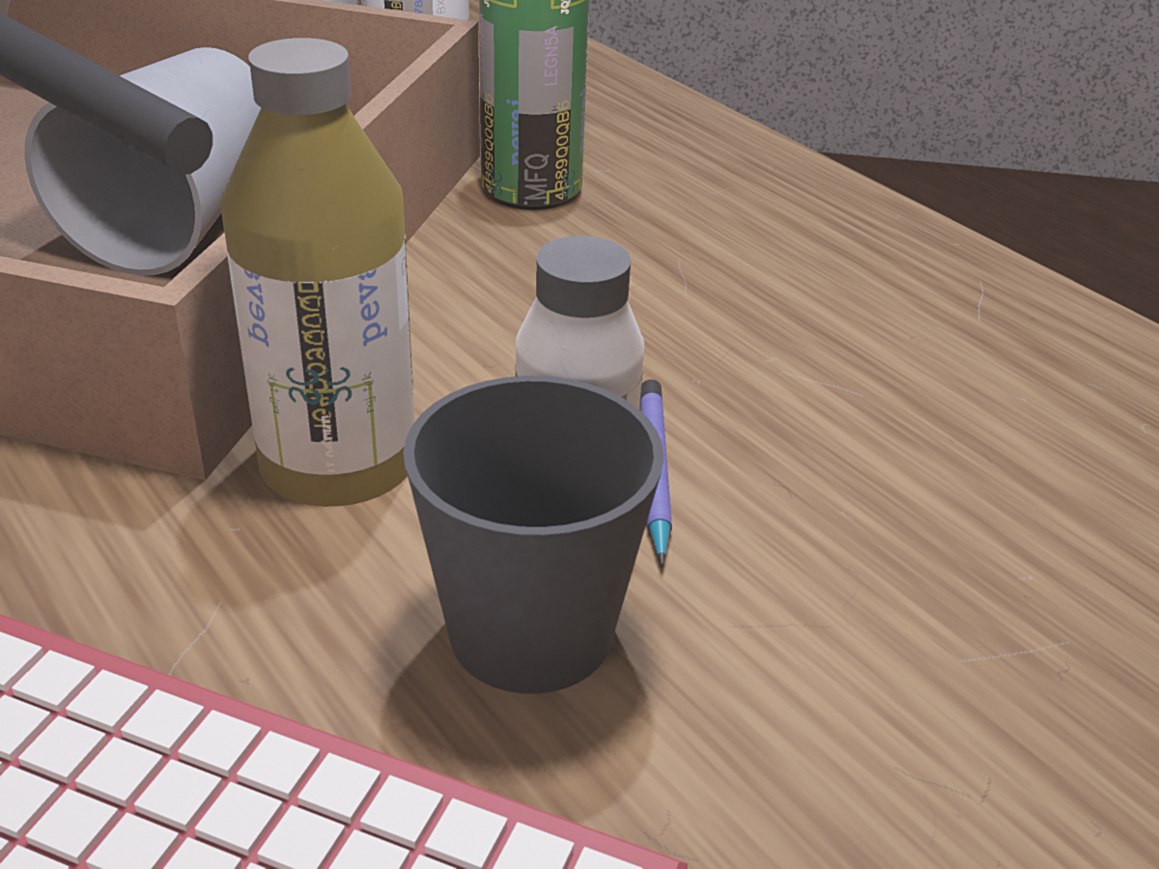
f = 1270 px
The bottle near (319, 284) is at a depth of 16.0 in.
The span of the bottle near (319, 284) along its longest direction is 6.3 in.
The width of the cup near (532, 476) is 2.6 in.
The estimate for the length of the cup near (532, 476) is 3.8 in.
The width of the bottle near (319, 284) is 2.2 in.
